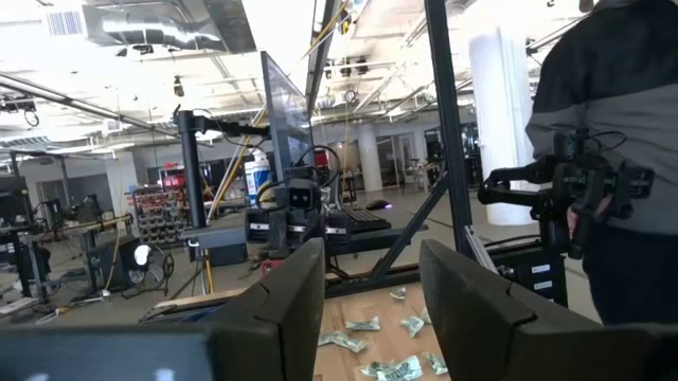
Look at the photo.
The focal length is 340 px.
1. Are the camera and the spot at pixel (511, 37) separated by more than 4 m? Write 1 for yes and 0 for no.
0
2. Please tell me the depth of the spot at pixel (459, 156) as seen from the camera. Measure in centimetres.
About 67.3 cm.
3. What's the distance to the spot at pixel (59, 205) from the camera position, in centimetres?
About 360.1 cm.
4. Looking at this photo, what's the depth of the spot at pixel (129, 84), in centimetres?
About 415.8 cm.
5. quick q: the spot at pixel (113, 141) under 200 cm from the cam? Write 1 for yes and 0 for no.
0
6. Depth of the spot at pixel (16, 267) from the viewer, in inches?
About 122.6 in.
